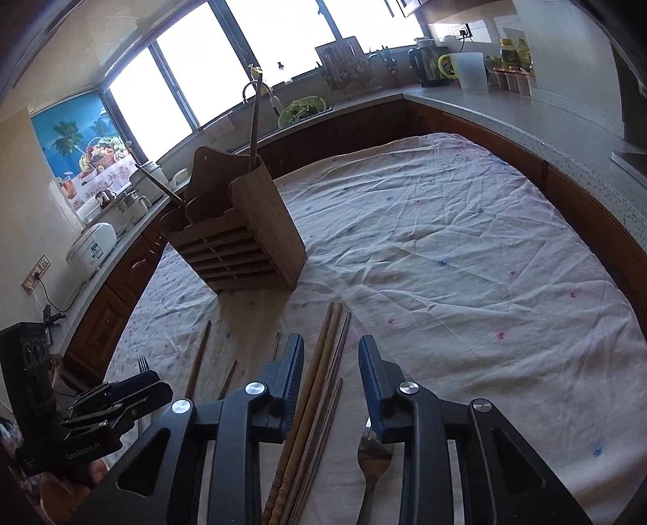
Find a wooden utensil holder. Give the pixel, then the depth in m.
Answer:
(239, 242), 0.247 m

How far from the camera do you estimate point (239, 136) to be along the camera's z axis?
4.893 feet

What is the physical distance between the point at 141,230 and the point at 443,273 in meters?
1.38

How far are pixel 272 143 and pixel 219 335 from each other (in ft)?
3.57

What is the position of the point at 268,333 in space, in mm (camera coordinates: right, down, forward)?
(-63, 58, 248)

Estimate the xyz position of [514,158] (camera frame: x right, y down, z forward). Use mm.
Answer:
(341, -217, 322)

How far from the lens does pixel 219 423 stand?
6.1cm

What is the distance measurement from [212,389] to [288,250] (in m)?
0.18

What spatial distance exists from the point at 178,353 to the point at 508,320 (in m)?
0.37

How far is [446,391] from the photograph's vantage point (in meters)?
0.15

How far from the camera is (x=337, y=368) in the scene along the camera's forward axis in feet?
0.64

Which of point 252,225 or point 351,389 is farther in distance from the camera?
point 252,225

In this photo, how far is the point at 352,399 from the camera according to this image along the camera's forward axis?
0.559ft

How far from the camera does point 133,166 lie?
1.57 meters

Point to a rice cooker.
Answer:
(91, 248)

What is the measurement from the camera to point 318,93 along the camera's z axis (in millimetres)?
1283

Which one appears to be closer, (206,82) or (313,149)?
(313,149)

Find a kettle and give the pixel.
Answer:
[427, 67]

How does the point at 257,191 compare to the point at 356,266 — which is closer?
the point at 257,191

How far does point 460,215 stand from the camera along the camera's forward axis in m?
0.26
